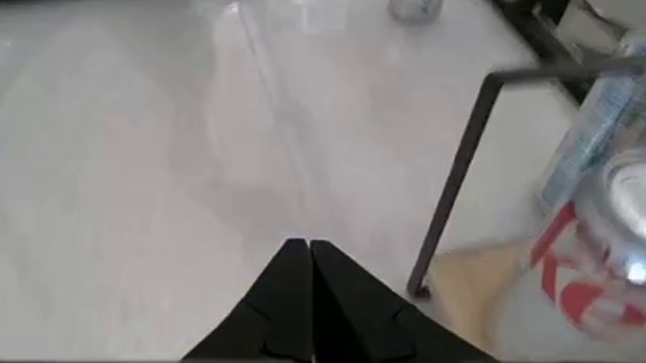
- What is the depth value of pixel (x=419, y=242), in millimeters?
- 377 millimeters
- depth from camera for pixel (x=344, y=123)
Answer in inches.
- 18 inches
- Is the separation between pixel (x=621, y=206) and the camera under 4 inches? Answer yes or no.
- no
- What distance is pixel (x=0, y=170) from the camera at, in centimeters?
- 40 centimeters
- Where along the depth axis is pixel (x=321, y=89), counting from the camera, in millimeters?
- 492 millimeters
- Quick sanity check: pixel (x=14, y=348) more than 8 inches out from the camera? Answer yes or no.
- yes
